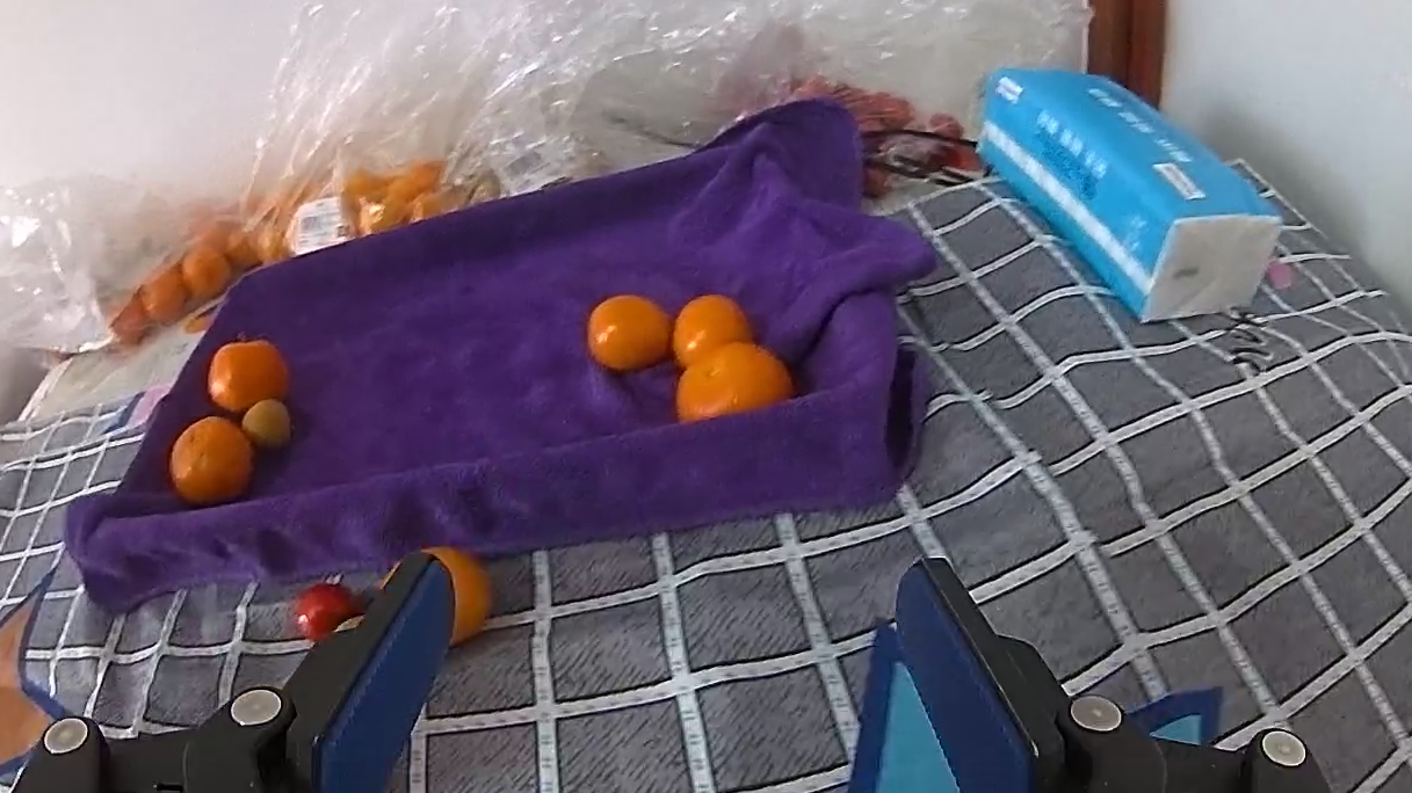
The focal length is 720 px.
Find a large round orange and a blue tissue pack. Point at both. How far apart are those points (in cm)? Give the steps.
Large round orange: pixel (743, 377), depth ≈ 24.0 cm
Blue tissue pack: pixel (1168, 225), depth ≈ 22.9 cm
Gap in the image plane ≈ 18.2 cm
Depth gap = 24.0 − 22.9 = 1.1 cm
Total distance = √(gap in the image plane² + depth gap²) = √(18.2² + 1.1²) = 18.2 cm
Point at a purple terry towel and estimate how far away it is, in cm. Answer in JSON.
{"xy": [453, 408], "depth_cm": 30.3}
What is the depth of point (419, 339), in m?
0.351
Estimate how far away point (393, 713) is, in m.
0.082
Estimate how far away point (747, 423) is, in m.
0.224
